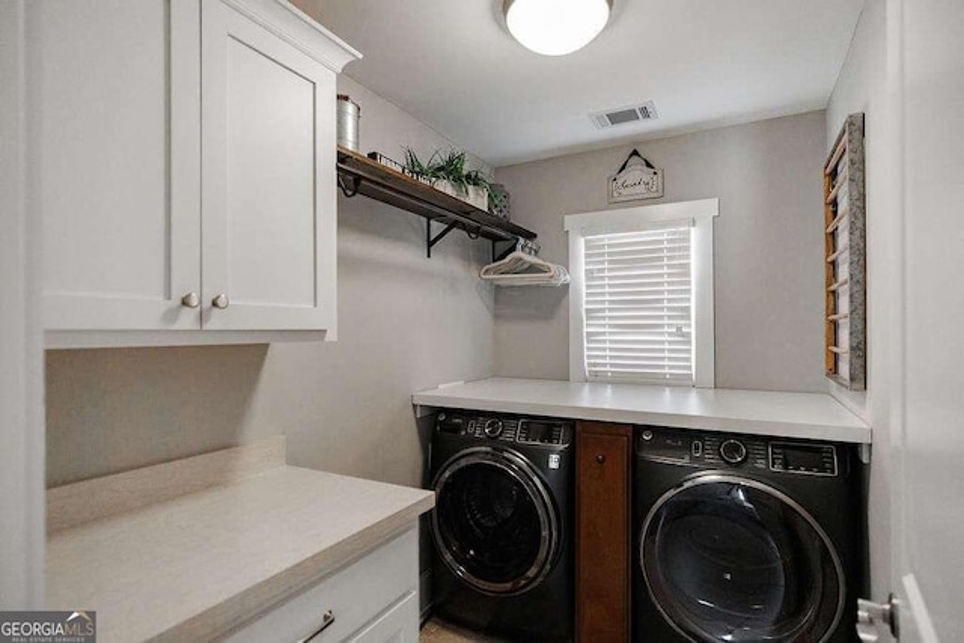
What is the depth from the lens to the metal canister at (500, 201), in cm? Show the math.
Edges: (499, 183), (500, 217)
Actual size across the view ≈ 19.9 cm
Apparent size = sqrt((500 - 499)^2 + (217 - 183)^2) = 34 px
Focal length ≈ 480 px
Depth = focal length * actual size / apparent size = 480 * 19.9 / 34 = 280.9 cm
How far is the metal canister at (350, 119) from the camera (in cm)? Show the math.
Edges: (348, 95), (348, 149)
Actual size across the view ≈ 18.5 cm
Apparent size = 149 - 95 = 54 px
Depth = focal length * actual size / apparent size = 480 * 18.5 / 54 = 164.4 cm
